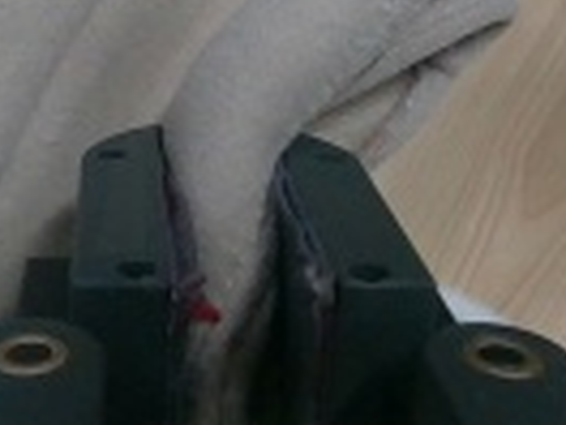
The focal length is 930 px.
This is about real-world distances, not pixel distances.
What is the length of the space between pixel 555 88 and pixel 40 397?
309mm

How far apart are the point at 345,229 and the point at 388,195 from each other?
0.781ft

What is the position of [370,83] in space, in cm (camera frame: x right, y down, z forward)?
(1.1, -1.7, 12.8)

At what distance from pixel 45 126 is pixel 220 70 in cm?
2.7

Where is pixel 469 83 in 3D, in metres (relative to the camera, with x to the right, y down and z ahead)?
(0.065, -0.046, 0.348)

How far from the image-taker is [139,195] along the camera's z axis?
0.094 meters

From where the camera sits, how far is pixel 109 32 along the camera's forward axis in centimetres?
13.1

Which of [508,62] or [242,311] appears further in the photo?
[508,62]

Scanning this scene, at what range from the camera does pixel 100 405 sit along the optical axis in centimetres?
6.6

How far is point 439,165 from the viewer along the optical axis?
1.085ft

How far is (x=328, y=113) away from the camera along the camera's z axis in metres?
0.126

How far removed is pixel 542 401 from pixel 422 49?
0.220 ft

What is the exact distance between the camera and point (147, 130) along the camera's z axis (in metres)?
0.118

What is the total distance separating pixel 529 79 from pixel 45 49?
0.836 ft

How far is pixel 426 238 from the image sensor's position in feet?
1.039

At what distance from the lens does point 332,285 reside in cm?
8.0

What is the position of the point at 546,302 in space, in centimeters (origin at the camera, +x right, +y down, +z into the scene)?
(8.0, 2.8, 30.7)

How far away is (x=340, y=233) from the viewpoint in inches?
3.40
